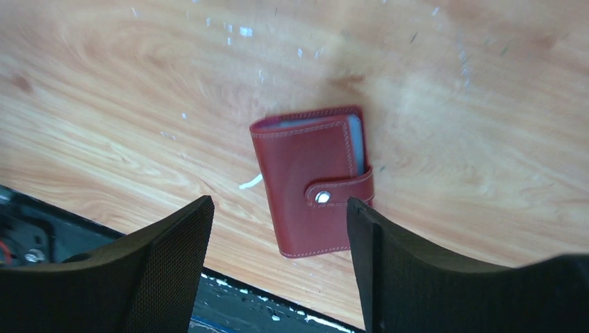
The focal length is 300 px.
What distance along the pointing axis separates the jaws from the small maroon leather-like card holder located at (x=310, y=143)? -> 49 millimetres
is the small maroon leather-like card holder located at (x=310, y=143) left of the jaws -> Nope
